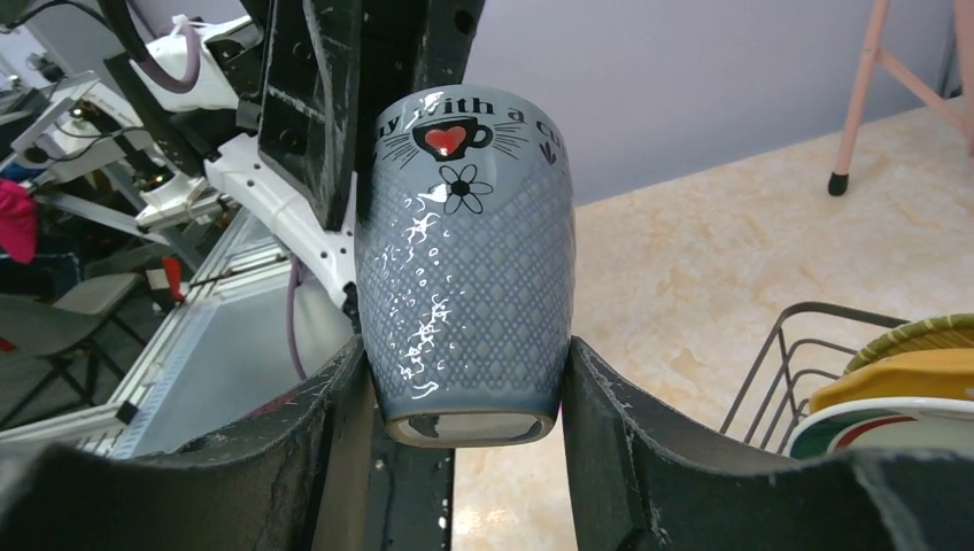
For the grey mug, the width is 57 mm.
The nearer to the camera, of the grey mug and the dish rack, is the grey mug.
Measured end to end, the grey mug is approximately 94 mm.
